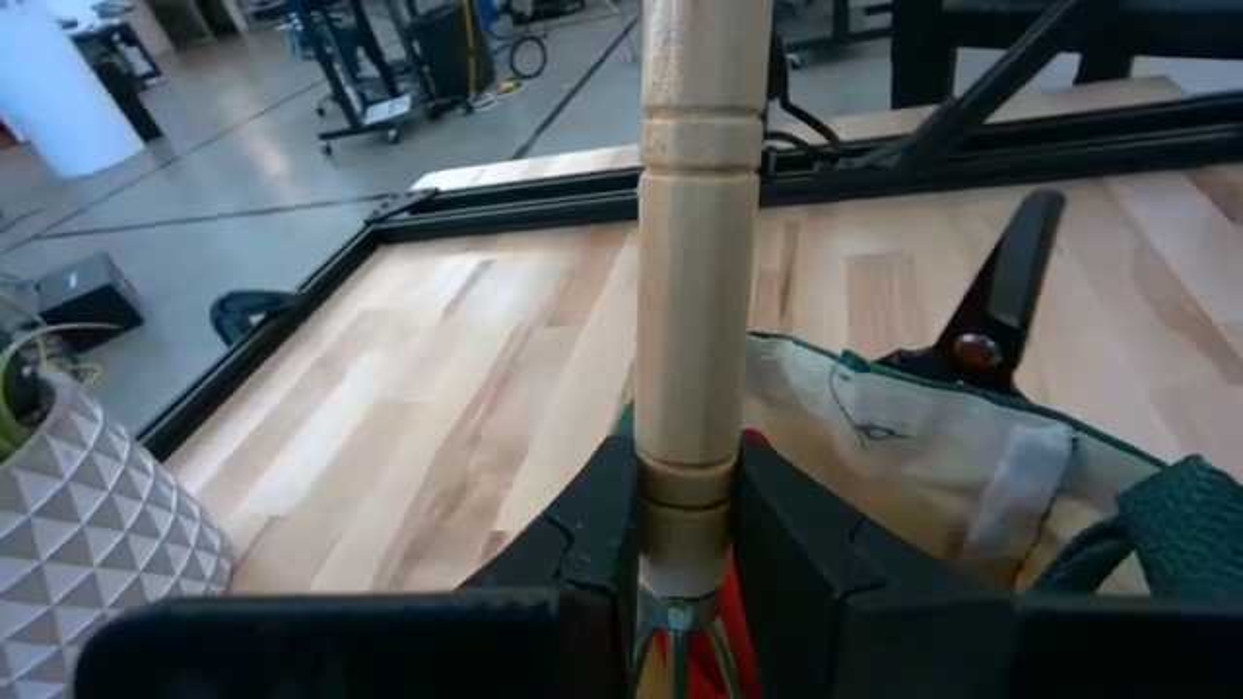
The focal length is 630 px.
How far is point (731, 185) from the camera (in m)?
0.083
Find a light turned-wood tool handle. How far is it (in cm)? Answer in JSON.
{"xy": [705, 35], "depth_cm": 7.7}
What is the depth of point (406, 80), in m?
4.921
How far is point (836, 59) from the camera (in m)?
3.536
